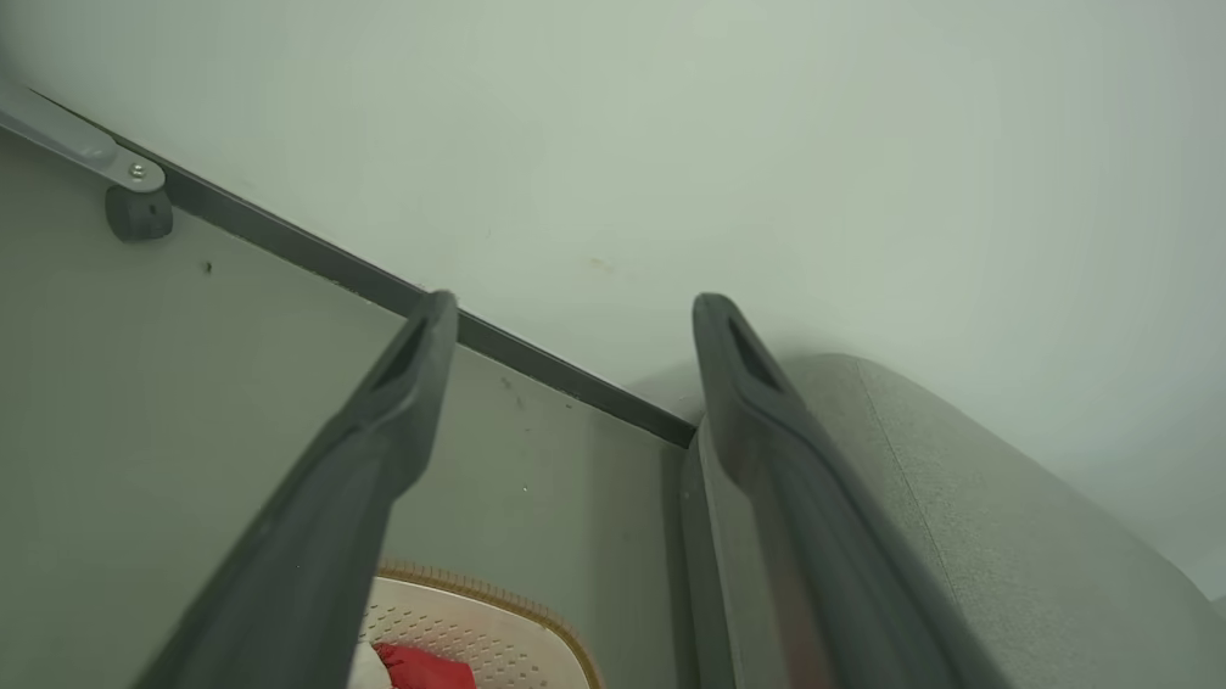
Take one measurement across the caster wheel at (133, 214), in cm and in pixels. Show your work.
Real span ≈ 5.9 cm
Edges: (106, 214), (172, 214)
Span in pixels = 172 − 106 = 66 px
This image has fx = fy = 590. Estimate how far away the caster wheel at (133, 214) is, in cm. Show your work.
Depth = focal length × real span ÷ span in pixels = 590 × 5.9 ÷ 66 = 52.7 cm
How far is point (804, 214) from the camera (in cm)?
63.0
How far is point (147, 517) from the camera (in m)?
0.44
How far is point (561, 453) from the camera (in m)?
0.76
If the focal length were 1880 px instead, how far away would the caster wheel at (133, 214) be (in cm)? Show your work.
Depth = focal length × real span ÷ span in pixels = 1880 × 5.9 ÷ 66 = 168.1 cm
